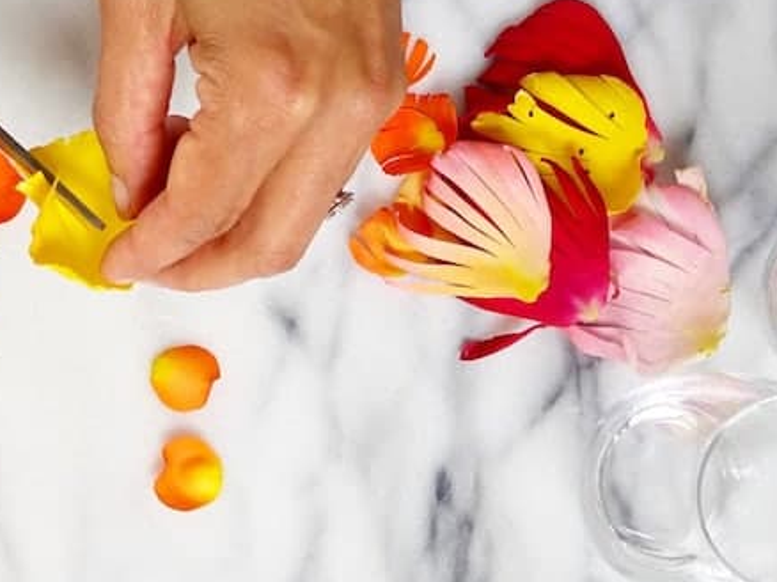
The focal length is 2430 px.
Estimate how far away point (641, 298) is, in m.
0.758
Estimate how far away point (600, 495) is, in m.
0.773
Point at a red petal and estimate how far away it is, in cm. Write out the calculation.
Pixel: (549, 52)
Edges: (467, 87), (611, 29)
Size in pixels = √((611 - 467)² + (87 - 29)²) = 155 px
Real size ≈ 4.9 cm
Depth = focal length × real size / size in pixels = 2430 × 4.9 / 155 = 76.8 cm
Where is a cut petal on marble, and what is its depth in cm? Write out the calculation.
Pixel: (664, 284)
Edges: (635, 368), (694, 188)
Size in pixels = √((694 - 635)² + (368 - 188)²) = 189 px
Real size ≈ 5.9 cm
Depth = focal length × real size / size in pixels = 2430 × 5.9 / 189 = 75.9 cm
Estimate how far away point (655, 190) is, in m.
0.765
